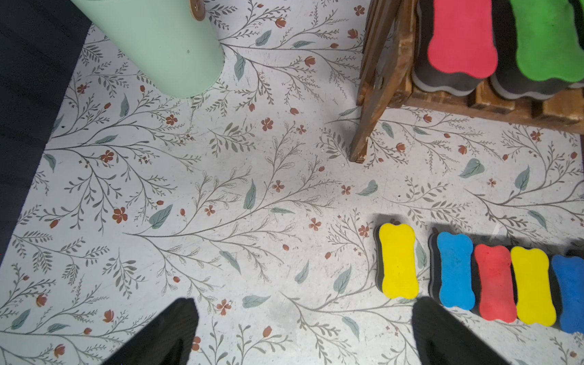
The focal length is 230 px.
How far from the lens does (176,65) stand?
0.265 m

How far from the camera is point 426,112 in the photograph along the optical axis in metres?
0.293

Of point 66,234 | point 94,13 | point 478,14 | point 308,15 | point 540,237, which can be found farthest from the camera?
point 308,15

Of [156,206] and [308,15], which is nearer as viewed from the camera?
[156,206]

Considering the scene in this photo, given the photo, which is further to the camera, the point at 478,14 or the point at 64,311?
the point at 64,311

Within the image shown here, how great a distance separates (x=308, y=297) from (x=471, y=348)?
20.9 cm

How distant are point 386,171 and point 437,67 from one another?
168 millimetres

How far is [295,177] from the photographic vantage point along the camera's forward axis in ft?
0.938

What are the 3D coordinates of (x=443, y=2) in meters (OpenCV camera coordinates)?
(0.086, -0.095, 0.125)

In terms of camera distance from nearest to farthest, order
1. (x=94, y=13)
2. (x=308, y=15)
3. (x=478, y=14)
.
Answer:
1. (x=478, y=14)
2. (x=94, y=13)
3. (x=308, y=15)

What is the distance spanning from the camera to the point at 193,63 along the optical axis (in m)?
0.274

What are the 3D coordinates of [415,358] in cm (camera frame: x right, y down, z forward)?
(13.0, 17.3, 23.9)

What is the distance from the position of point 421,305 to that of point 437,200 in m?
0.221

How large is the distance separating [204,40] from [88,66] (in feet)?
0.650

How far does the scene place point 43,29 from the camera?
0.323 metres

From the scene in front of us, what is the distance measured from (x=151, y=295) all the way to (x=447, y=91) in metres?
0.334

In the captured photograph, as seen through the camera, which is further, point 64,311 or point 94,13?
point 64,311

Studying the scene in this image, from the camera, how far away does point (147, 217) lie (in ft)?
0.941

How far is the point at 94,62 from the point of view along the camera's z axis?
0.337 meters

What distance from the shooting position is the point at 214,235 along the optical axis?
0.911ft

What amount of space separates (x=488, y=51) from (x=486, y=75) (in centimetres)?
1.1

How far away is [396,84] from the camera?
139mm

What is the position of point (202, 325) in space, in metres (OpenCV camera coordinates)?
(-0.098, 0.146, 0.259)
